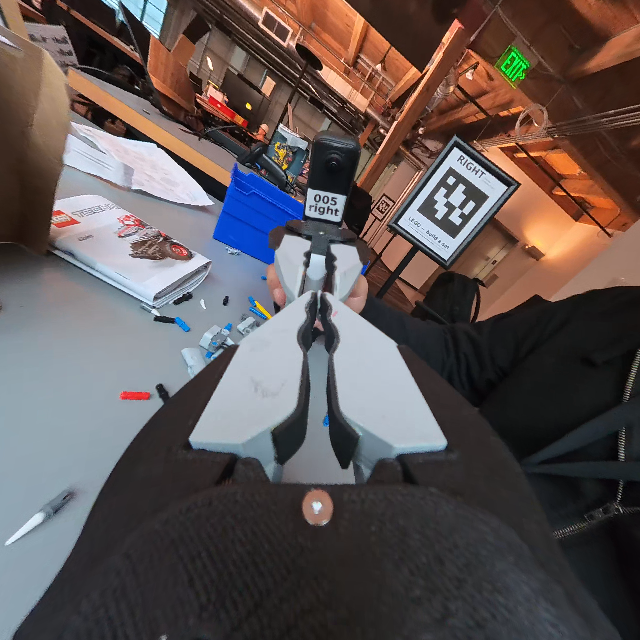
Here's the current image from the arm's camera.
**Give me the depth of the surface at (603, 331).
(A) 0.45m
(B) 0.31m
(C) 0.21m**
B

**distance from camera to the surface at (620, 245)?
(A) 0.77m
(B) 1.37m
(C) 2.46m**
C

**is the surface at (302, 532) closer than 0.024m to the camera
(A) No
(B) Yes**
A

